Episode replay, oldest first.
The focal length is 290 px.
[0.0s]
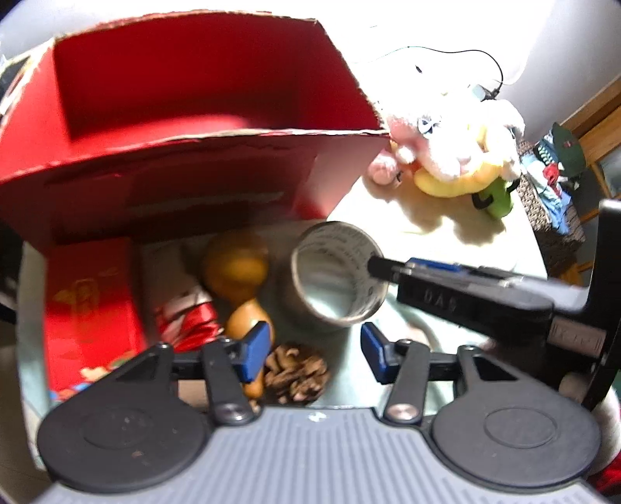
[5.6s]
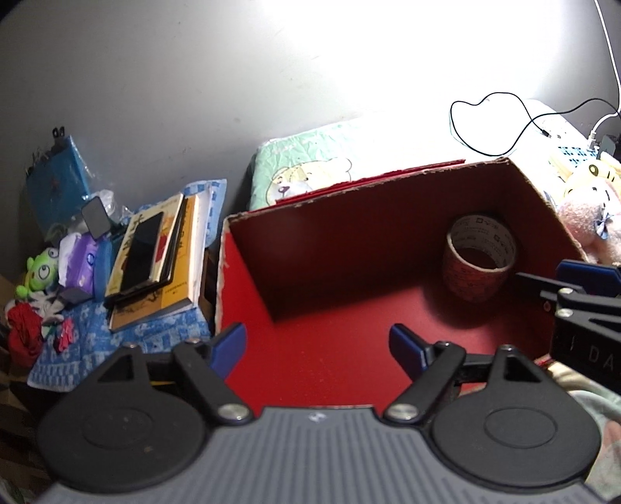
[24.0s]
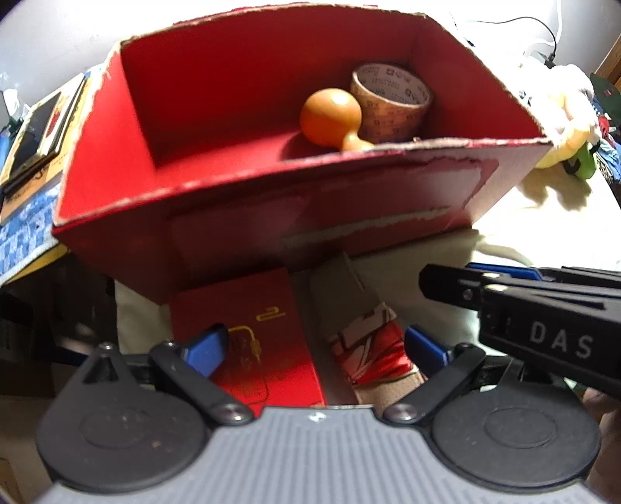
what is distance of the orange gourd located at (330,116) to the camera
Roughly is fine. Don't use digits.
Two hundred twenty-six millimetres.
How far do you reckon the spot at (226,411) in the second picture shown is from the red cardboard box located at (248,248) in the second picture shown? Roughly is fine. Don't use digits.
Two hundred thirty-three millimetres.
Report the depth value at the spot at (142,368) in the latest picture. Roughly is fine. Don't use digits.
Eighty-one millimetres.
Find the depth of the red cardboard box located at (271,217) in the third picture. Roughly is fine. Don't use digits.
One hundred thirty-three millimetres.
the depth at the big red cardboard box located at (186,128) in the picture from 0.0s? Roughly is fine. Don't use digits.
Two hundred fifty-eight millimetres.
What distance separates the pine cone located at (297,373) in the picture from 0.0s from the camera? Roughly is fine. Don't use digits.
Two hundred ten millimetres.
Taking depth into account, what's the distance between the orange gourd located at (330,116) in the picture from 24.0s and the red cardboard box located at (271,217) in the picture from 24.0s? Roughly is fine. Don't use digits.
One hundred forty-two millimetres.
